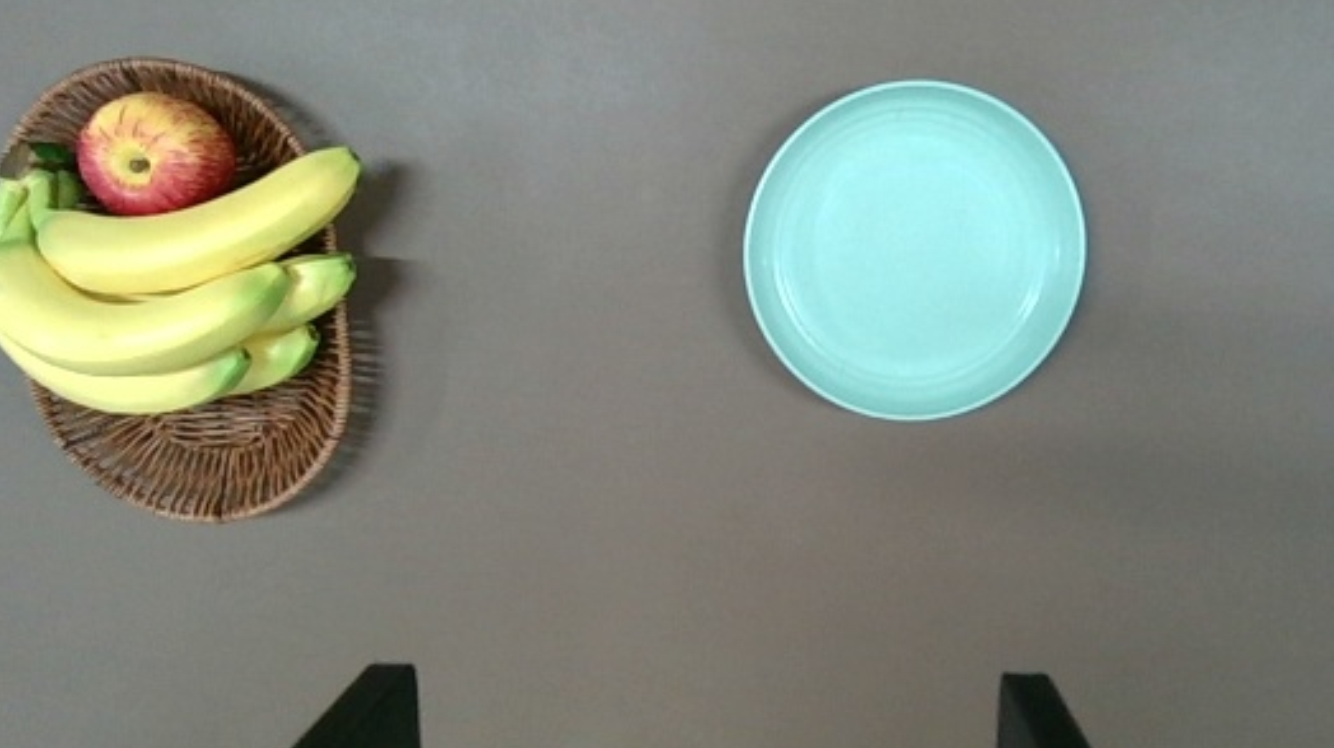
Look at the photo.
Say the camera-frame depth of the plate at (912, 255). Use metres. It's about 0.596 metres away.
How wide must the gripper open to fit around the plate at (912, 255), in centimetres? I'd say 20.0 centimetres.
